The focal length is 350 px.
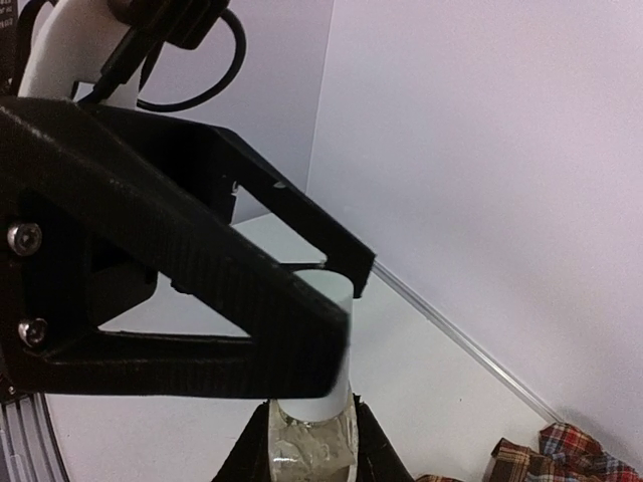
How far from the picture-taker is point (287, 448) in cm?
6.9

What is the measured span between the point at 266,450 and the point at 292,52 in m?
0.783

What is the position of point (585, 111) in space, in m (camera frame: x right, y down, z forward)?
(0.398, -0.190, 0.375)

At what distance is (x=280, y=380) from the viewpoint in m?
0.057

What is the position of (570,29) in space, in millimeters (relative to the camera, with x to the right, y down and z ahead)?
(377, -312, 345)

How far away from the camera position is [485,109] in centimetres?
50.8

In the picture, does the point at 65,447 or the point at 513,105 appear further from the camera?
the point at 513,105

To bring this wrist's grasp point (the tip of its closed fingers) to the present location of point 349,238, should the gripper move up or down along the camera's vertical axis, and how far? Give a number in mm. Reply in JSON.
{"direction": "up", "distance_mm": 52}

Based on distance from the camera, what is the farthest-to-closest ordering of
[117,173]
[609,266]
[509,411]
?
[509,411] > [609,266] > [117,173]

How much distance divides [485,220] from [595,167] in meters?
0.226

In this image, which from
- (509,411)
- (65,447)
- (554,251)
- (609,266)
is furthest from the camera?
(509,411)

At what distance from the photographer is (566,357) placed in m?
0.492

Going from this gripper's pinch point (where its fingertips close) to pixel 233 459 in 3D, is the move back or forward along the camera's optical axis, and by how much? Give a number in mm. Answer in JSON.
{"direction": "back", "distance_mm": 29}

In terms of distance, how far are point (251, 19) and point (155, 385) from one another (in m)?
0.717

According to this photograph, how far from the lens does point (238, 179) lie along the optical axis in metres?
0.115

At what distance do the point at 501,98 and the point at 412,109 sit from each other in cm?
18.8

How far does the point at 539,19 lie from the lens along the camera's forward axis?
0.375 m

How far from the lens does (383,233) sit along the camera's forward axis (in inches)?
30.98

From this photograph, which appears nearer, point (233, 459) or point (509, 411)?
point (233, 459)

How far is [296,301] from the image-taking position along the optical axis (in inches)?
2.11

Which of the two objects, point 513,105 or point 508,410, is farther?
point 508,410

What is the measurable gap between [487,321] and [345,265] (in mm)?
625

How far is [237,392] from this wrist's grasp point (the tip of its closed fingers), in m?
0.045

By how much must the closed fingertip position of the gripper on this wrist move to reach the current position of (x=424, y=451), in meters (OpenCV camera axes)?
(0.168, 0.273, 0.356)

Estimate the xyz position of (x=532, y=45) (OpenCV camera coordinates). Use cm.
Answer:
(33.8, -30.3, 40.2)

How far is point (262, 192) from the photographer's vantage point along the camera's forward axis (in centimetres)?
11.3

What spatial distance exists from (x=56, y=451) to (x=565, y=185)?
868 millimetres
